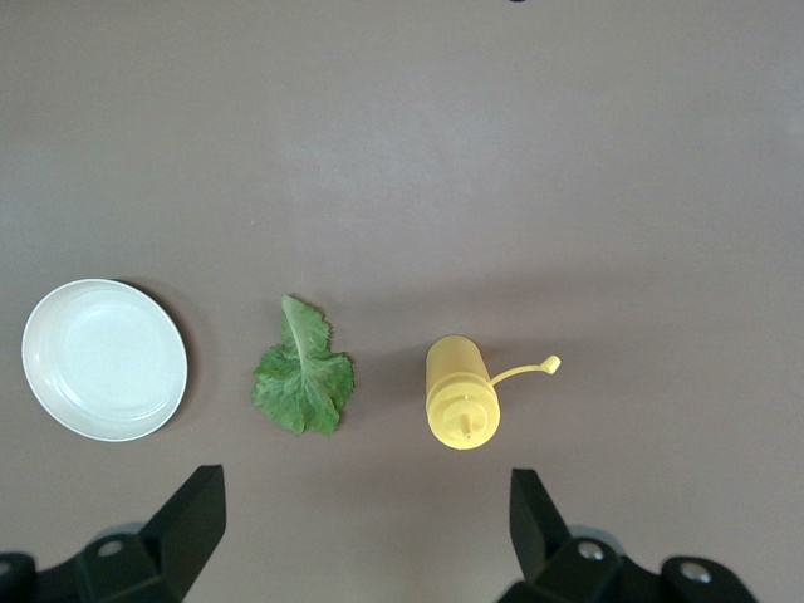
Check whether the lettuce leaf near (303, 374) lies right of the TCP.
No.
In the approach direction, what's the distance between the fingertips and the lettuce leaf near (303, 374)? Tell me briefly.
Approx. 398 millimeters.
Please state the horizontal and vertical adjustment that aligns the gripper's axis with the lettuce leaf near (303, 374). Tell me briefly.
It's 104 millimeters to the left and 70 millimeters down.
